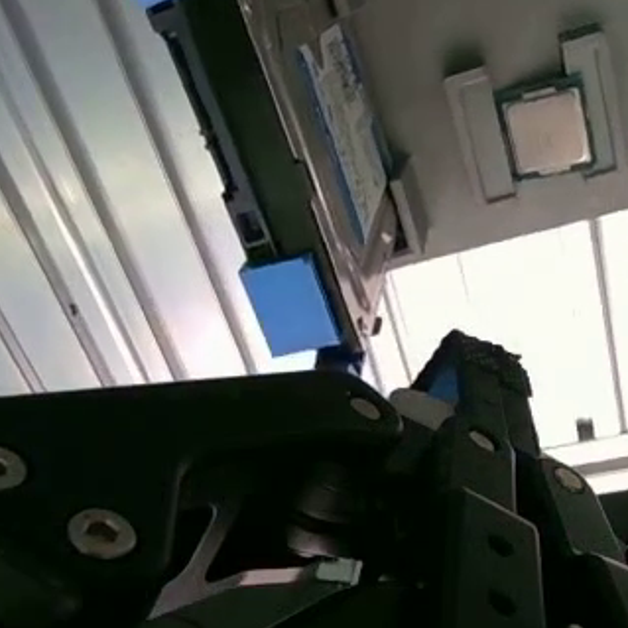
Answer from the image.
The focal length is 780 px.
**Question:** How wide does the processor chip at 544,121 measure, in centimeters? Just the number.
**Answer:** 3.2

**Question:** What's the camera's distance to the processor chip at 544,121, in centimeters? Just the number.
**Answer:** 31.6

